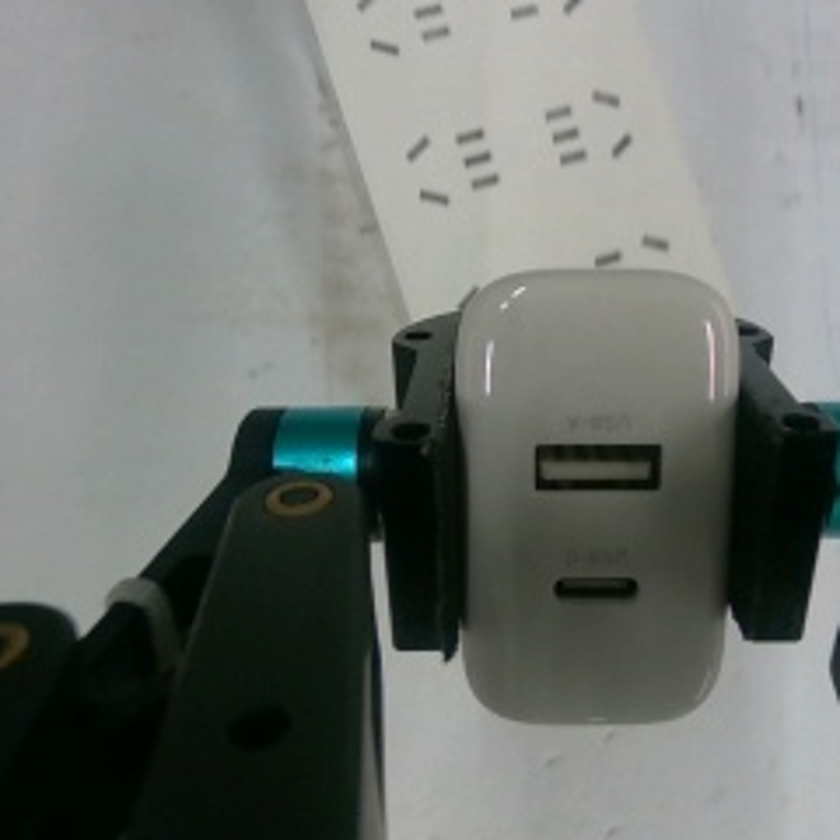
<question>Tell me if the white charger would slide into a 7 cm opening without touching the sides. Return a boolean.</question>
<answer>true</answer>
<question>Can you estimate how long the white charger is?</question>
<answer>approx. 5.9 cm</answer>
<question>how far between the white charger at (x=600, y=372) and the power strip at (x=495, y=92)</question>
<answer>approx. 13.8 cm</answer>
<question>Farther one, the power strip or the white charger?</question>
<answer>the power strip</answer>
